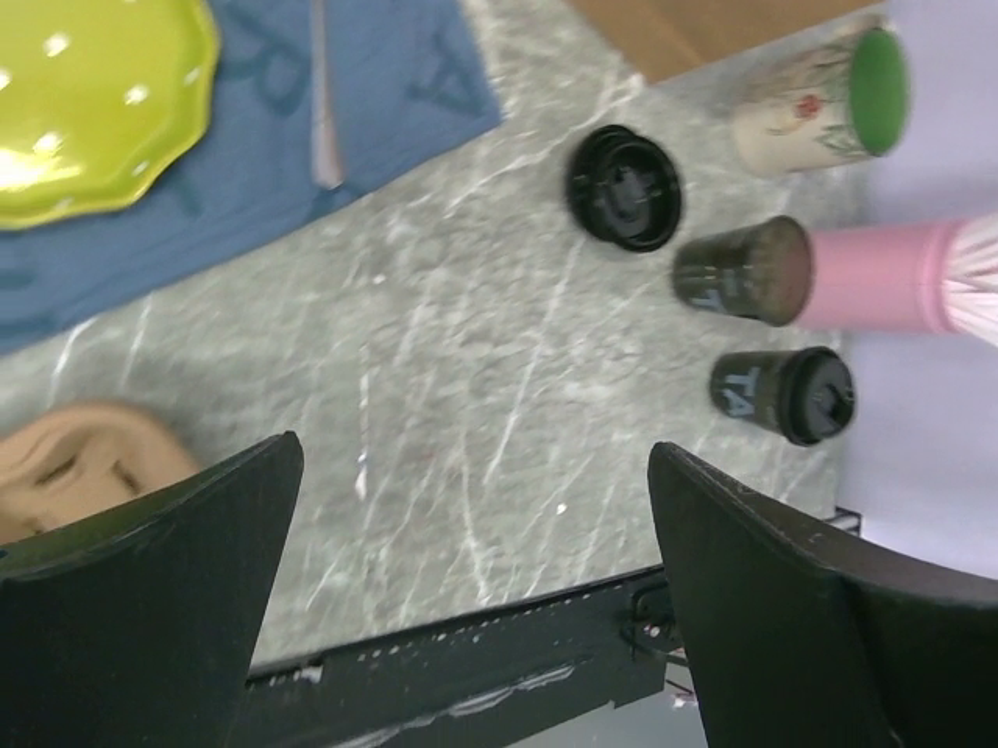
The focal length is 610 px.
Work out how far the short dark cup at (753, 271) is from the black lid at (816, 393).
Roughly 12.4 centimetres in a straight line.
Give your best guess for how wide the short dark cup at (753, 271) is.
The short dark cup at (753, 271): about 7.0 centimetres.
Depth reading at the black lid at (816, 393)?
I'd say 51.2 centimetres.
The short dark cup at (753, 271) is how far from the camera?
47.4 centimetres or so.
